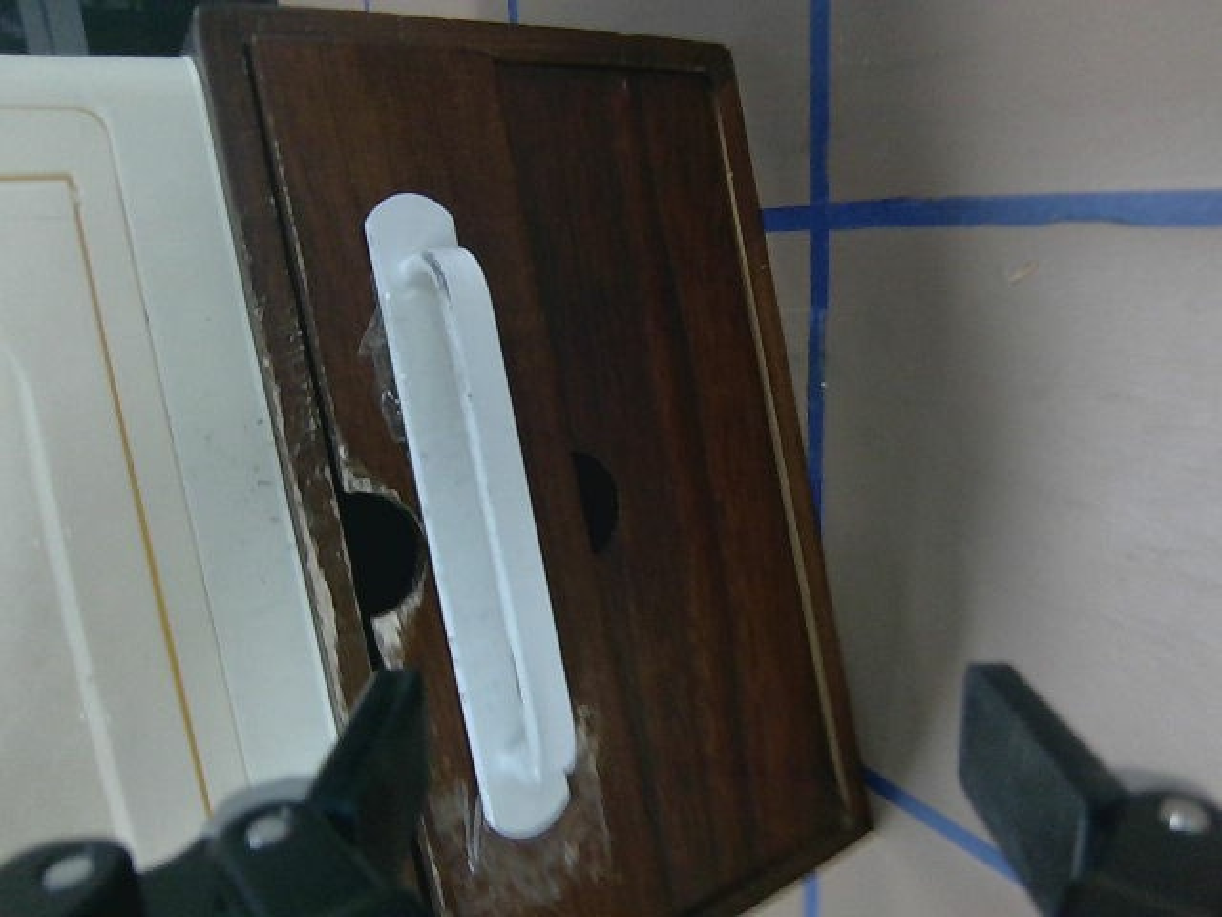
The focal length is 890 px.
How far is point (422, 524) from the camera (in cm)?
27.9
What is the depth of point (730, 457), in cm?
35.5
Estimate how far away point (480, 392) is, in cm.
25.4
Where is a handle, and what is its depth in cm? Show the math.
Pixel: (434, 297)
Edge pixels: (413, 195), (541, 832)
Apparent size = √((541 − 413)² + (832 − 195)²) = 650 px
Actual size ≈ 20.9 cm
Distance = focal length × actual size / apparent size = 890 × 20.9 / 650 = 28.6 cm
